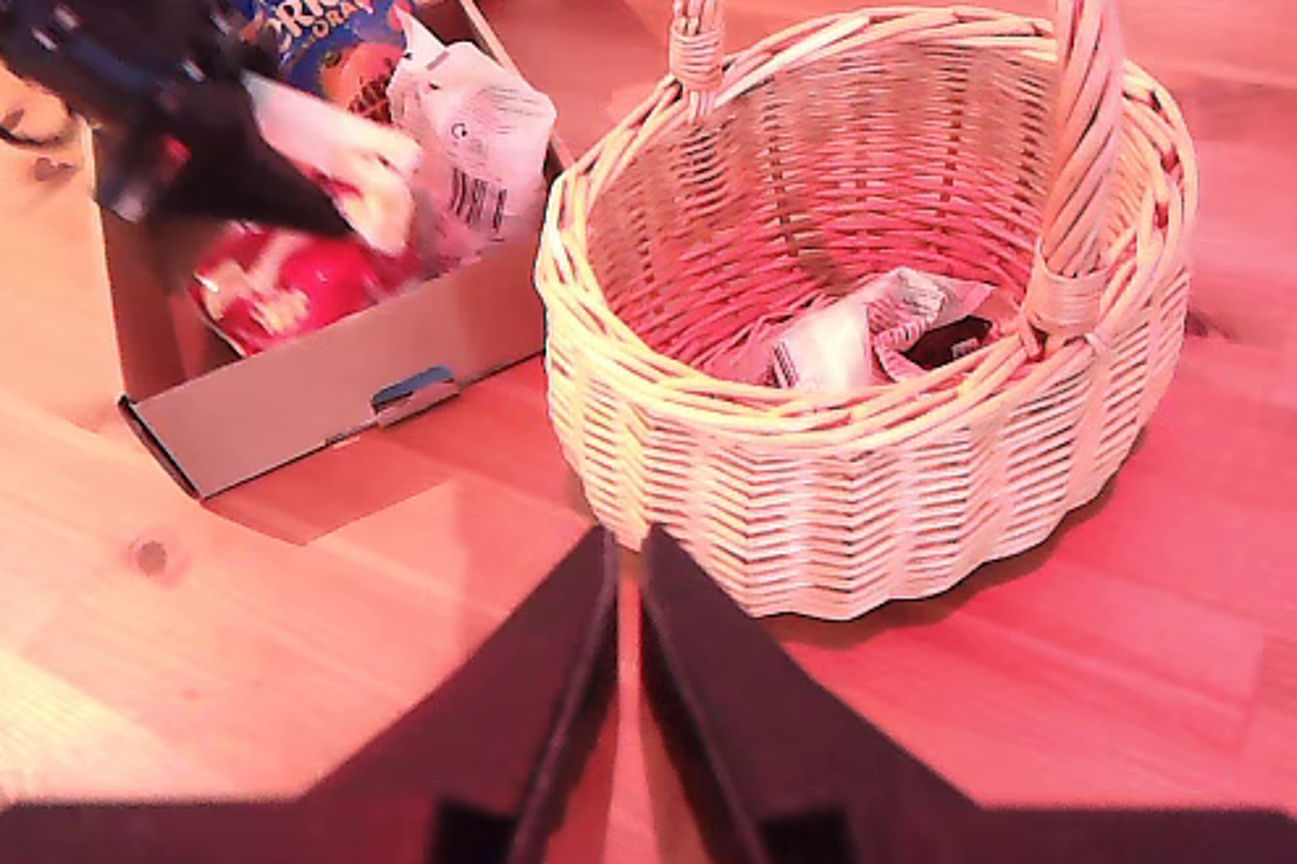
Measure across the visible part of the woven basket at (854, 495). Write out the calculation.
Actual size ≈ 18.7 cm
Edges: (659, 82), (1188, 301)
Apparent size = sqrt((1188 - 659)^2 + (301 - 82)^2) = 573 px
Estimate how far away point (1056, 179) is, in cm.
30.1
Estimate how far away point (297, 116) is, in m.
0.44
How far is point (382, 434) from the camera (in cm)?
50.5
